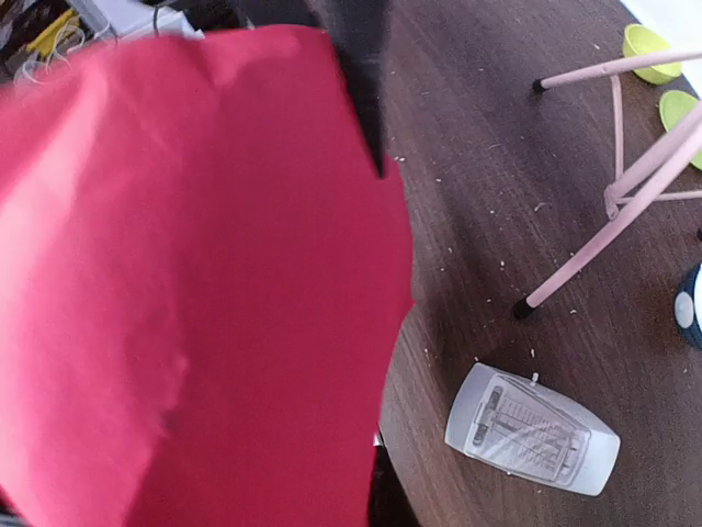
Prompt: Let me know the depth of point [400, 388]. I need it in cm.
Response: 37.1 centimeters or so.

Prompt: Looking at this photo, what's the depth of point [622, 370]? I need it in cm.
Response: The depth is 34.5 centimeters.

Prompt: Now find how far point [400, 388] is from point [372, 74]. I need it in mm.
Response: About 335 millimeters, straight-line.

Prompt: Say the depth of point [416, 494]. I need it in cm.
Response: Maybe 34.0 centimeters.

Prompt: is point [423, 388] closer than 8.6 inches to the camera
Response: no

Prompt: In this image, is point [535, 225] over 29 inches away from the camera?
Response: no

